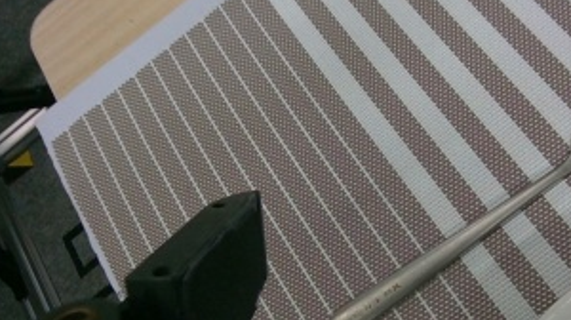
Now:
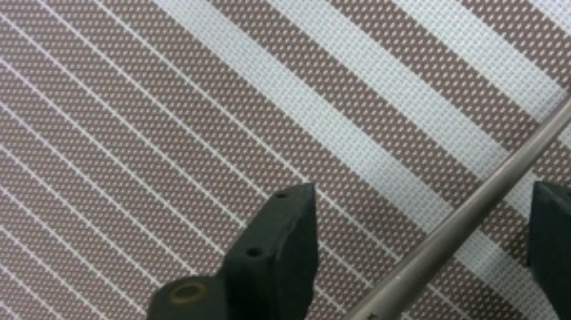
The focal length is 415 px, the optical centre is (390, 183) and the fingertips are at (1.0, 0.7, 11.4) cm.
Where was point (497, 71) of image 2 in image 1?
[513, 147]
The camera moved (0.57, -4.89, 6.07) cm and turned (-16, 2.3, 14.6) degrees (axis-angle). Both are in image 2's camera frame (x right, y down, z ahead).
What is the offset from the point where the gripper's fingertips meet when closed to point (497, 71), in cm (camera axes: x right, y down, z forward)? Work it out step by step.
Match in image 1: (513, 147)
Lens distortion: small
Corrected for the turn = (513, 147) rotated by (16, -2.3, -14.6) degrees = (475, -4)
Shift in y = -4 - 71 = -75 px
Pixels from centre = -4 - 183 = -187 px
Depth = (focal length * move down - pixels from centre * move ahead) / shift = (415 * (-4.89) - (-187) * 6.07) / (-75) = (-2029.35 - (-1135.09)) / (-75) = -894.26 / (-75) = 11.9 cm
Right of the camera = (x - centre x) * depth / focal length = (497 - 390) * 11.9 / 415 = 3.1 cm
Down from the camera = (y - centre y) * depth / focal length = (71 - 183) * 11.9 / 415 = -3.2 cm
Offset = (right, down, depth) - fingertips = (3.1, -3.2, 11.9) - (1.0, 0.7, 11.4) = (2.1, -3.9, 0.5) cm
Between the fingers? no
